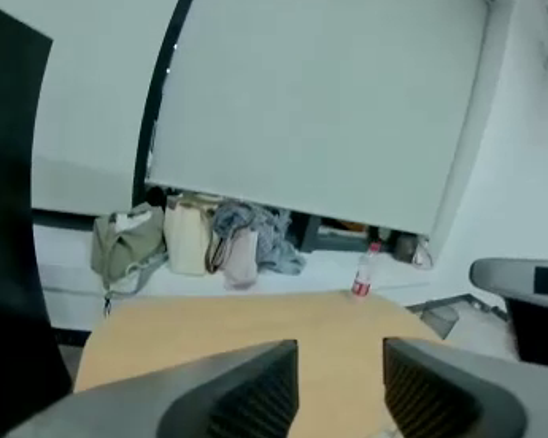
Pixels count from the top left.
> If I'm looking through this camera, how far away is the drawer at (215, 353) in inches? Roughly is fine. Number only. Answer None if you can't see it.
None
> Depth estimate for the table at (234, 332), please. (in inches) Roughly is fine. Number only. Answer None if you can't see it.
23
